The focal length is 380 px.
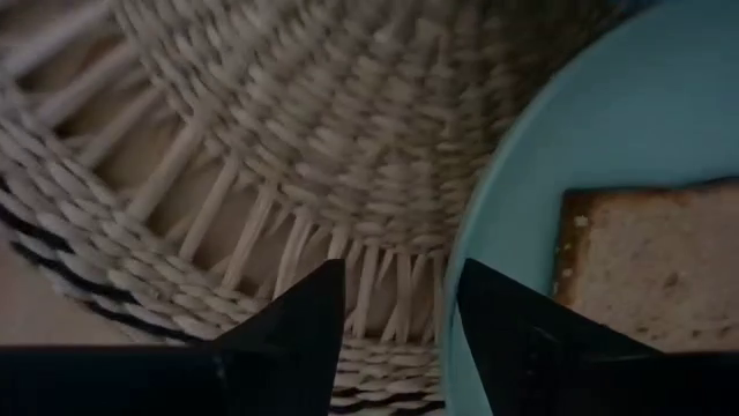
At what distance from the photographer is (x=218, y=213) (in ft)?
0.386

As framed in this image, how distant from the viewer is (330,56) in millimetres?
116

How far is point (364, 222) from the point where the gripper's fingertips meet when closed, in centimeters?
2.7

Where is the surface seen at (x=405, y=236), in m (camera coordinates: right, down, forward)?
(0.012, 0.009, 0.132)

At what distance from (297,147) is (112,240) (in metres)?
0.062

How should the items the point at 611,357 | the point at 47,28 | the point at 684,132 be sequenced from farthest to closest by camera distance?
1. the point at 684,132
2. the point at 47,28
3. the point at 611,357

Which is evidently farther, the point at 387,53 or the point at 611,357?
the point at 387,53

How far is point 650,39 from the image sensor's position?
11.4cm

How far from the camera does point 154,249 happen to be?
114 millimetres

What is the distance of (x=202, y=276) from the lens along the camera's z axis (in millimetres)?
119

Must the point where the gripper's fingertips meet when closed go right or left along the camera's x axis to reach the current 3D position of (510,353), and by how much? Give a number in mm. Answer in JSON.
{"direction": "right", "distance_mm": 17}

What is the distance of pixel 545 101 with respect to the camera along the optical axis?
0.375 feet

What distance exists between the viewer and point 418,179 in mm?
129

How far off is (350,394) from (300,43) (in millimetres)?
124

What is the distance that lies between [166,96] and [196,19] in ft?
0.078

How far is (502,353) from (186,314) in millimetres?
99

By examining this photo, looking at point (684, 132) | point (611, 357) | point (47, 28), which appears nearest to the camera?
point (611, 357)

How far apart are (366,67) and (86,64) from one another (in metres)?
0.079

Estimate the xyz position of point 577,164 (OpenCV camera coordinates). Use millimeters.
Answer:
(69, -16, 124)

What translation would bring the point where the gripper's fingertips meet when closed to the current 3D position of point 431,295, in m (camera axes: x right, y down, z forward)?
(0.012, 0.012, 0.029)

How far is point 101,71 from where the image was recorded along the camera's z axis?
0.102 metres

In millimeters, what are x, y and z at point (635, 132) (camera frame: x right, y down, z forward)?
(88, -26, 124)

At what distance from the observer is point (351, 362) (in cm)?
14.0

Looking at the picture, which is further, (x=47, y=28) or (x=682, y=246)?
(x=682, y=246)

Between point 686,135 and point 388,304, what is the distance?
118mm

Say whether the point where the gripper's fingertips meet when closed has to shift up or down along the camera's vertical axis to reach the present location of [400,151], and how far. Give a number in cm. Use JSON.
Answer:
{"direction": "up", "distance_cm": 3.9}

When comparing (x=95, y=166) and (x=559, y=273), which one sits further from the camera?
(x=559, y=273)
